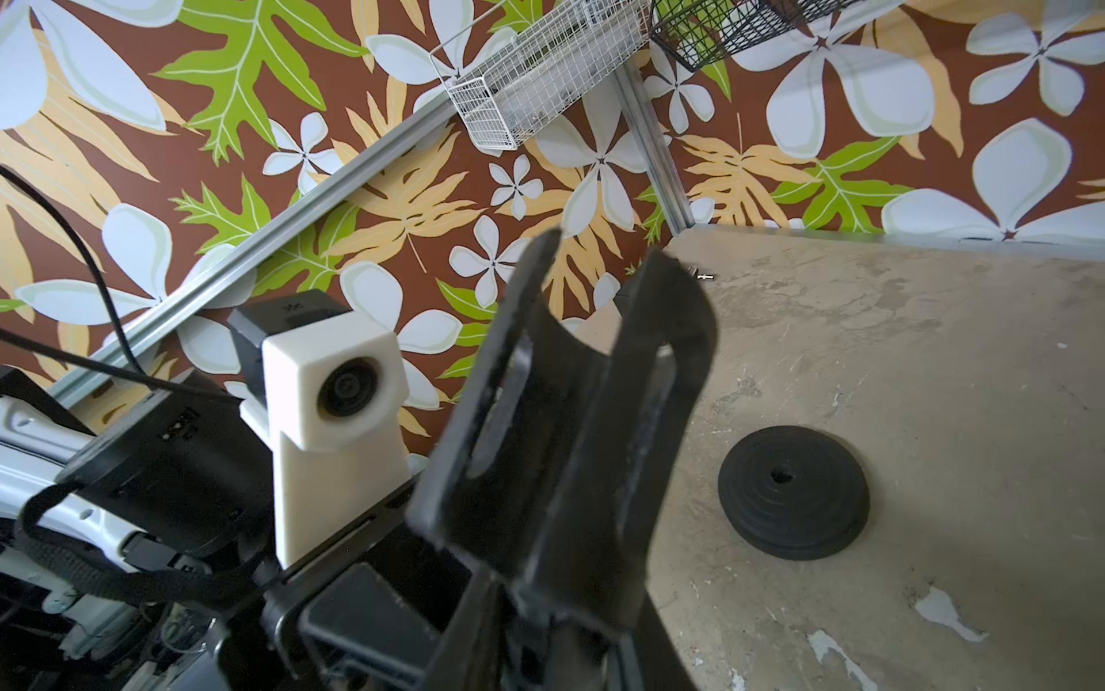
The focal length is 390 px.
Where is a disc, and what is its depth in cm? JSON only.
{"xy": [792, 485], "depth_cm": 32.2}
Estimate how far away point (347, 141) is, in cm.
55.1
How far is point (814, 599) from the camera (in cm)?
28.4
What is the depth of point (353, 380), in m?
0.115
